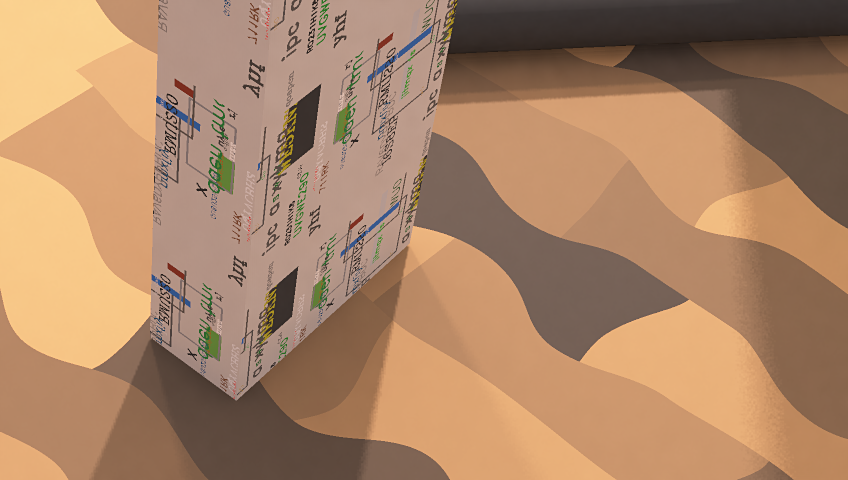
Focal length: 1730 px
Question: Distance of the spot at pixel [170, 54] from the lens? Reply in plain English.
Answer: I'd say 0.445 m.

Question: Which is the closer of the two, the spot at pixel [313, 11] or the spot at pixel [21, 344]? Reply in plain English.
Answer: The spot at pixel [313, 11] is the nearer one.

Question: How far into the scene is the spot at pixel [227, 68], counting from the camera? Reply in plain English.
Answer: 0.433 m, roughly.

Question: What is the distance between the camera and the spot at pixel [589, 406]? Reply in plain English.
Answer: It's about 0.545 m away.

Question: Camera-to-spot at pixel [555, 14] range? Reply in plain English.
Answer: 0.633 m or so.

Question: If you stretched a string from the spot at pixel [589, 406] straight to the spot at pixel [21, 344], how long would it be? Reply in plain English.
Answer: approx 0.177 m

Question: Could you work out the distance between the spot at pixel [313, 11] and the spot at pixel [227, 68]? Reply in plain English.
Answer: I get 0.026 m.

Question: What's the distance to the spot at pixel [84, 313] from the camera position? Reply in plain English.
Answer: Estimated at 0.542 m.

